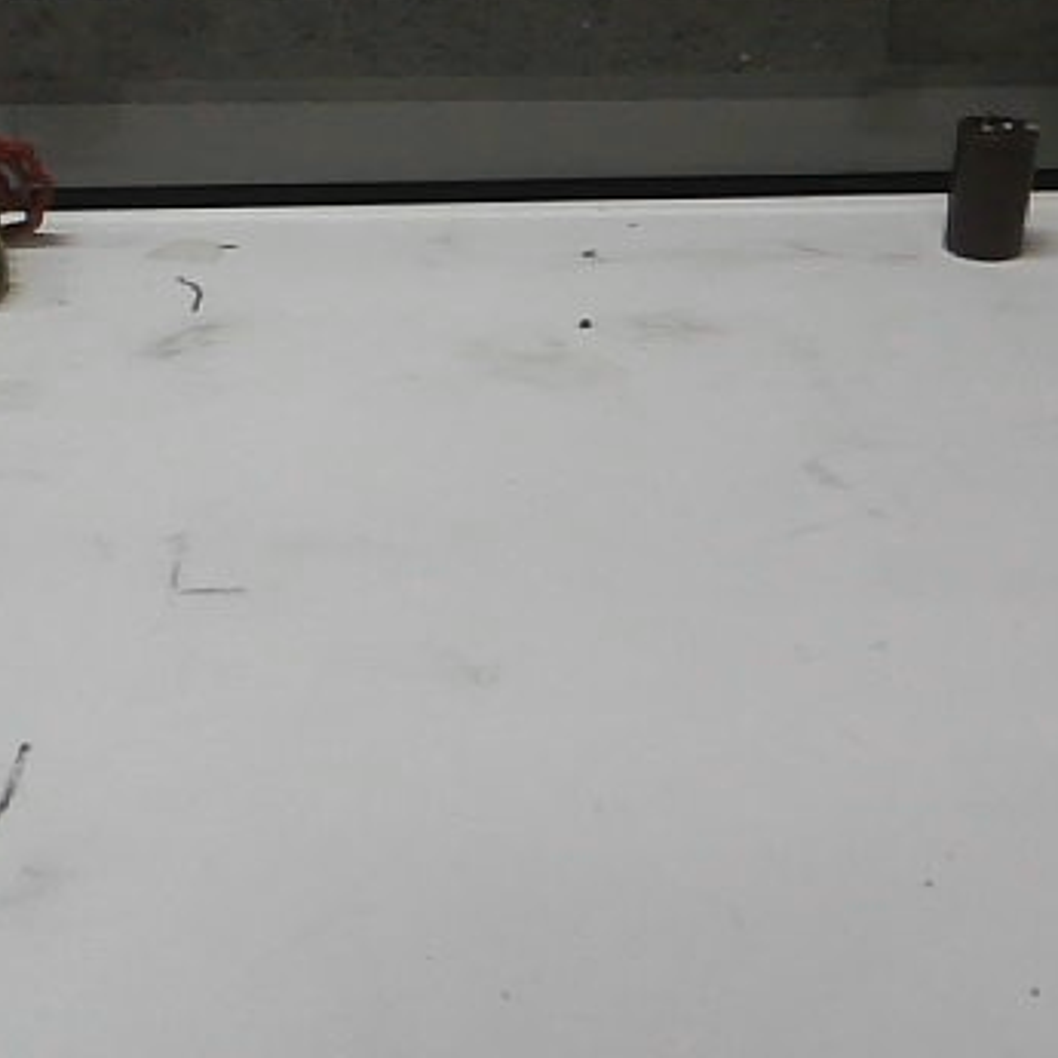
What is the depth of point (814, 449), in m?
0.465
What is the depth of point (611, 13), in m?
0.620
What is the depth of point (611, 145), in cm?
66.2
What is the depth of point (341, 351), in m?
0.537
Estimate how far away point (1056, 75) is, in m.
0.639
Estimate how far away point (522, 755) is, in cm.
34.4
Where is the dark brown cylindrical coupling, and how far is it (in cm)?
(989, 157), 57.6 cm
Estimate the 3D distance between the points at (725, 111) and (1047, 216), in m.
0.143
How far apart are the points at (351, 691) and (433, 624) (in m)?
0.033
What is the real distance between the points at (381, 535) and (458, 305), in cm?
15.9
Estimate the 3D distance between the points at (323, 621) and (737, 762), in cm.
11.3
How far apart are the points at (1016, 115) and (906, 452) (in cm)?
25.5
